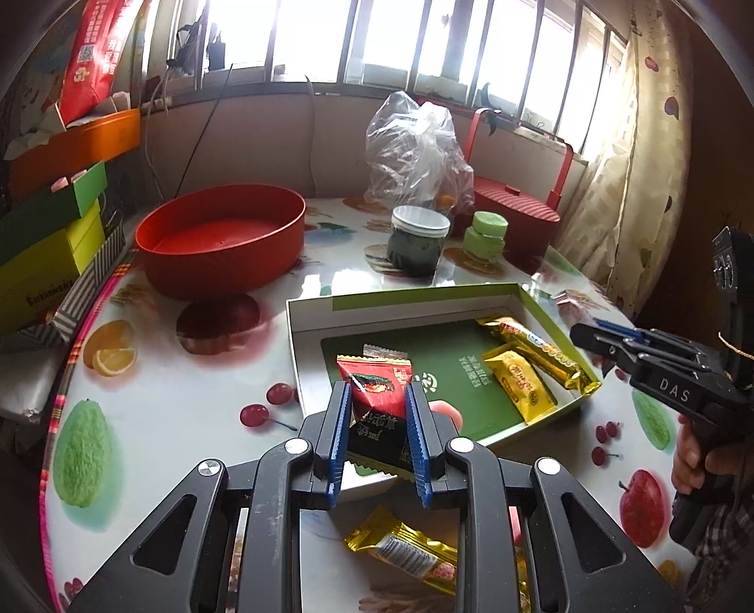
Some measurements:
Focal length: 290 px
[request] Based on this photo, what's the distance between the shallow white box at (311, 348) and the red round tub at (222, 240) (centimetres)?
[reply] approx 22.4 centimetres
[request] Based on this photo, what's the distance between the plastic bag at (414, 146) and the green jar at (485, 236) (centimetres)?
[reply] approx 16.6 centimetres
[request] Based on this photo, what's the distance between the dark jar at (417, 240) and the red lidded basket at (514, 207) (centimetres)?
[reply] approx 22.3 centimetres
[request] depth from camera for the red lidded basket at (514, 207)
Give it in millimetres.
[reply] The red lidded basket at (514, 207) sits about 418 millimetres away.
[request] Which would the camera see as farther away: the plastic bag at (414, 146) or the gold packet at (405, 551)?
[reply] I think the plastic bag.
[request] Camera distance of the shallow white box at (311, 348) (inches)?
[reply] Somewhere near 9.2 inches.
